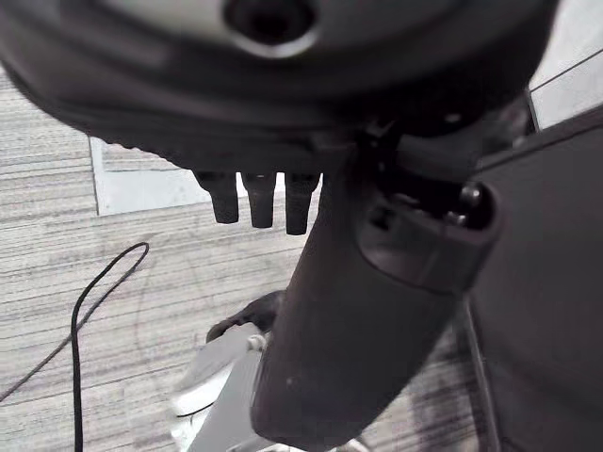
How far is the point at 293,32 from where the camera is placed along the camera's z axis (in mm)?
41

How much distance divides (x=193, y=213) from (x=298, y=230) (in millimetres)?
460

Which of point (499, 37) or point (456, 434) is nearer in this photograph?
point (499, 37)

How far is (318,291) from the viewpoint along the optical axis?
0.252 ft

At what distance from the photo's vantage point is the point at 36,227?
1.720 ft

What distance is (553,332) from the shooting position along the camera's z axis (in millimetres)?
276

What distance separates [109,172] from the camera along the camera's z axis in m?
0.556

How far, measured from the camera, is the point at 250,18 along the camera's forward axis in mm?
39

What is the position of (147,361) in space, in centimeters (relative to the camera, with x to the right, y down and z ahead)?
(-29.5, 24.1, 53.8)

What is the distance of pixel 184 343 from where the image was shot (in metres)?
0.553

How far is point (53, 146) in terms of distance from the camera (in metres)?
0.543

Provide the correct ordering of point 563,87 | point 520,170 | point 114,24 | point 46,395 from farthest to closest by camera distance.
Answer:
point 563,87
point 46,395
point 520,170
point 114,24

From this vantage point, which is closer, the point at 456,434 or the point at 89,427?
the point at 89,427

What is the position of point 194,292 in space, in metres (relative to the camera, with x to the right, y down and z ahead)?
(-0.216, 0.115, 0.566)

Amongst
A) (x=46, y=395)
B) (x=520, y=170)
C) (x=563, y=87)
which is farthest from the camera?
(x=563, y=87)

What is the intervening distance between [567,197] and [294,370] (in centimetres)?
28.2

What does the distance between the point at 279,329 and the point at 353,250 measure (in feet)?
0.152

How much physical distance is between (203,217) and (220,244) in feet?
0.215

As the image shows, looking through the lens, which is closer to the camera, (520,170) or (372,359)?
(372,359)

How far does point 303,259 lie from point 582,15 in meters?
0.909

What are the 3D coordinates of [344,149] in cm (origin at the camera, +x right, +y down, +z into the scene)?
(0.9, -1.9, 6.3)

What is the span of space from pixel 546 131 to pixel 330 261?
0.284 meters

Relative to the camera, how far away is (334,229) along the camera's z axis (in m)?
0.070
